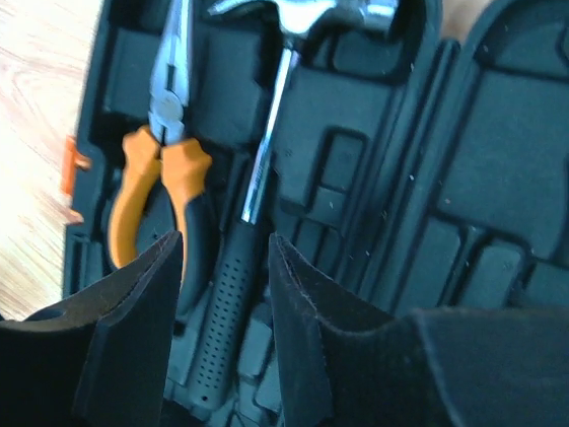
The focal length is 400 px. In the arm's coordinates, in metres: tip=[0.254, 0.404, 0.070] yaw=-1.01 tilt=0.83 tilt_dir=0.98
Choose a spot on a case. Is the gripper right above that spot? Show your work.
Case: at (419, 183)
Where the gripper would land: (256, 226)
Error right in the image ≈ 0.066 m
Error up in the image ≈ 0.025 m
Image right, in the arm's axes = (cos(yaw), sin(yaw)) = (cos(-1.01), sin(-1.01)) = (0.532, -0.847)
Image up, in the arm's axes = (-sin(yaw), cos(yaw)) = (0.847, 0.532)
Move = error right × image right + error up × image up = 0.066 × (0.532, -0.847) + 0.025 × (0.847, 0.532) = (0.056, -0.043) m
Target = tip + move = (0.254, 0.404) + (0.056, -0.043) = (0.310, 0.361) m
Length of the move = √(0.056² + (-0.043)²) = 0.071 m
Lined up (within 0.02 m)? 0.071 ≥ 0.02, so no
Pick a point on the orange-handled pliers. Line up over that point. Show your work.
Orange-handled pliers: at (157, 150)
Where the gripper would land: (256, 226)
Error right in the image ≈ -0.041 m
Error up in the image ≈ 0.034 m
Image right, in the arm's axes = (cos(yaw), sin(yaw)) = (cos(-1.01), sin(-1.01)) = (0.532, -0.847)
Image up, in the arm's axes = (-sin(yaw), cos(yaw)) = (0.847, 0.532)
Move = error right × image right + error up × image up = -0.041 × (0.532, -0.847) + 0.034 × (0.847, 0.532) = (0.007, 0.053) m
Target = tip + move = (0.254, 0.404) + (0.007, 0.053) = (0.261, 0.457) m
Length of the move = √(0.007² + 0.053²) = 0.053 m
Lined up before moving (within 0.02 m)? 0.053 ≥ 0.02, so no
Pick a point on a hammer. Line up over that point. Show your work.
Hammer: at (308, 0)
Where the gripper would land: (256, 226)
Error right in the image ≈ 0.024 m
Error up in the image ≈ 0.092 m
Image right, in the arm's axes = (cos(yaw), sin(yaw)) = (cos(-1.01), sin(-1.01)) = (0.532, -0.847)
Image up, in the arm's axes = (-sin(yaw), cos(yaw)) = (0.847, 0.532)
Move = error right × image right + error up × image up = 0.024 × (0.532, -0.847) + 0.092 × (0.847, 0.532) = (0.091, 0.029) m
Target = tip + move = (0.254, 0.404) + (0.091, 0.029) = (0.345, 0.433) m
Length of the move = √(0.091² + 0.029²) = 0.096 m
Lined up before moving (within 0.02 m)? 0.096 ≥ 0.02, so no
